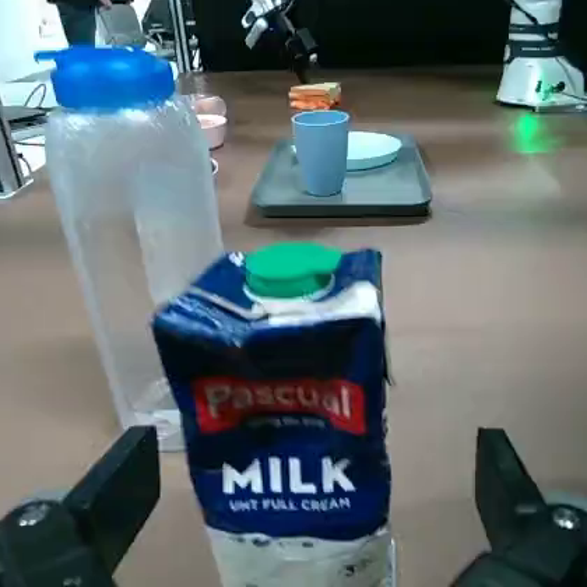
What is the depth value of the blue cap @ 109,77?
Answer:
0.269 m.
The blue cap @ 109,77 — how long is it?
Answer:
0.059 m.
